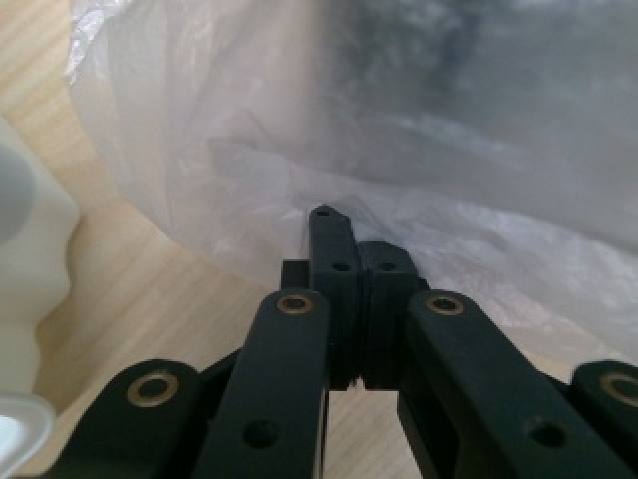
How much distance lies between pixel 172,294 and pixel 611,74, point to point? (Unit: millimeters) Digits only.
137
How much distance lies between pixel 262,146 and pixel 142,110, point to point? (Unit: millimeters) Digits only.
33
How much distance lies between pixel 58,254 and pixel 106,72, point to point? (Unit: millimeters) Digits only.
50
Pixel 142,110 — depth? (Unit: millimeters) Digits only.
113
Would you say pixel 611,74 sits under 200 millimetres away from the camera?
yes
how about pixel 204,106, is it farther than 66 millimetres from the camera
yes
Checking: how far is pixel 262,146 from my camera right now? (Unit: millimeters) Digits only.
113
At what distance from the camera does pixel 58,254 appear? (Unit: millimeters) Digits only.
113
